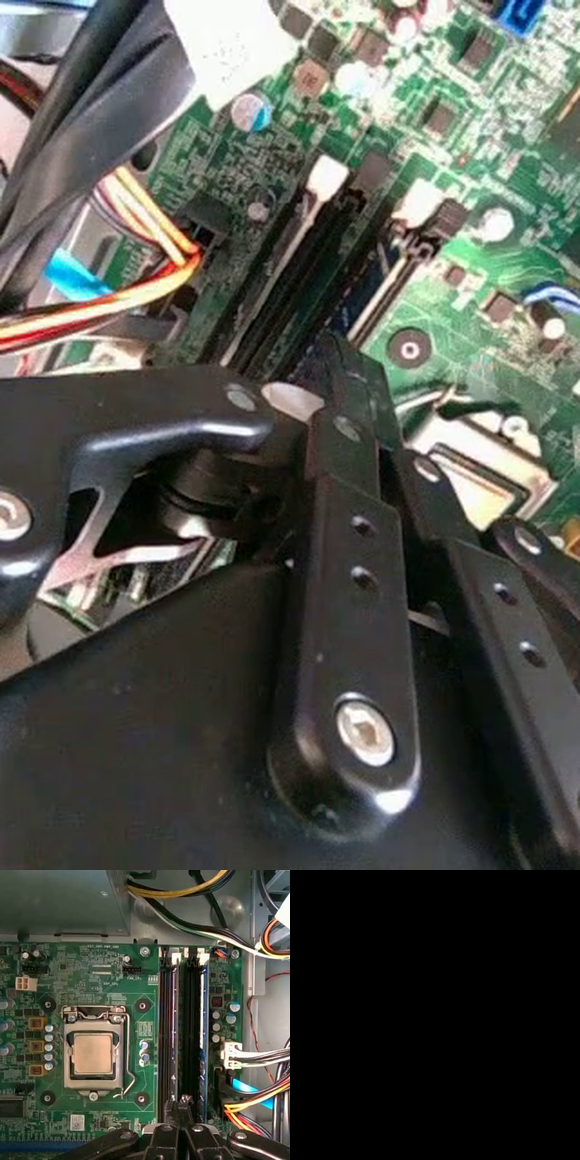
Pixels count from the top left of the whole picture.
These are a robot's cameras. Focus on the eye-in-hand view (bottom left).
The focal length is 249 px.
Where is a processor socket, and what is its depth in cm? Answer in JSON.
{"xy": [93, 1054], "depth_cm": 19.3}
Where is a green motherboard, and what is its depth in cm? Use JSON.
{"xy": [26, 1017], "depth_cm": 19.7}
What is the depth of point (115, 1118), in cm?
20.0
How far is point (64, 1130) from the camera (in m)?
0.199
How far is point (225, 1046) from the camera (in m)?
0.181
